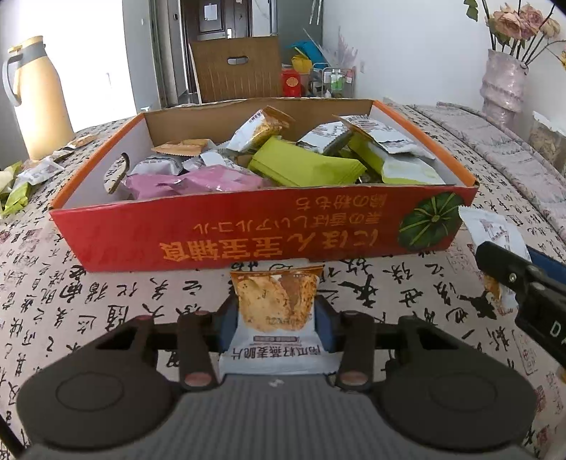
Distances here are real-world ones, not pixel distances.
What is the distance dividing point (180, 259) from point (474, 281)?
0.776 feet

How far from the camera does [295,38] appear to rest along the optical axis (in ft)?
7.698

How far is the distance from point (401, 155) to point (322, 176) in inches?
2.52

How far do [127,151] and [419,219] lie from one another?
307mm

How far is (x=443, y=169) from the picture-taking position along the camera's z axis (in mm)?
202

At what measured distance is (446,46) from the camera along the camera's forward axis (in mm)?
729

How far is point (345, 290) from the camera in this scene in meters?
0.180

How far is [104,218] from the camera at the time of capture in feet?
0.479

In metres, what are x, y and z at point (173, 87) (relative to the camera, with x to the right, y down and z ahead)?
(-1.538, -2.043, 3.187)

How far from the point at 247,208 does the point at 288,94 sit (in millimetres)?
1810

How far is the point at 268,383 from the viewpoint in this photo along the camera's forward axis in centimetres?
5.7

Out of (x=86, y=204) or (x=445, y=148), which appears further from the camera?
(x=445, y=148)

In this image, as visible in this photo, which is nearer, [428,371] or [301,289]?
[428,371]

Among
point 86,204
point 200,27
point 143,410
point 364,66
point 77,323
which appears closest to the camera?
point 143,410

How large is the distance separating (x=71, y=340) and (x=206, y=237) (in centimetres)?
13.3

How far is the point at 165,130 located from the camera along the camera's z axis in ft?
1.072

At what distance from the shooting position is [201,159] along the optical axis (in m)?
0.270

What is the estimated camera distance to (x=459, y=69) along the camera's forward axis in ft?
2.323

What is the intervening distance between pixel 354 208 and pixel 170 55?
4043 mm

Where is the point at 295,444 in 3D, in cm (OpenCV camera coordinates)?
(0.3, 4.0, 3.8)

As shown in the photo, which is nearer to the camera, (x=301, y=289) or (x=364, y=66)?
(x=301, y=289)

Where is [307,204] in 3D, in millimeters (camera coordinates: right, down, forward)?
(14, -15, 156)

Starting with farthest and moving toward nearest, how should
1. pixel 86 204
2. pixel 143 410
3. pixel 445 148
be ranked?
pixel 445 148 > pixel 86 204 > pixel 143 410
